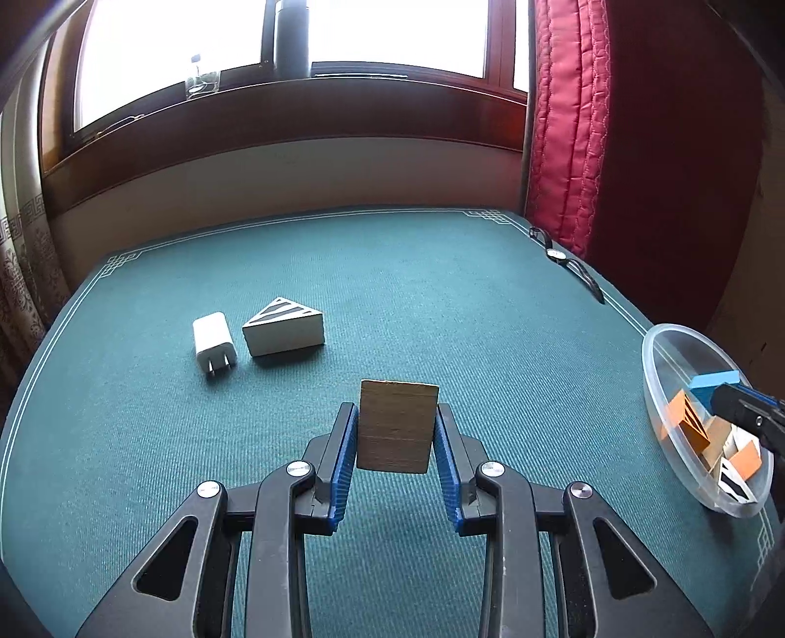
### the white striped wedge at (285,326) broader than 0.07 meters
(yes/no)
No.

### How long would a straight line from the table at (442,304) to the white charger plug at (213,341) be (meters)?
0.195 meters.

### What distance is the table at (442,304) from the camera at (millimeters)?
271 millimeters.

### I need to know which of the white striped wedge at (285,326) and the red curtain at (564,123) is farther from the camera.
The red curtain.

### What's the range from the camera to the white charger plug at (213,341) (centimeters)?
18.7 centimeters.

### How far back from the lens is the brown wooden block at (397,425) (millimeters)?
112 millimeters.

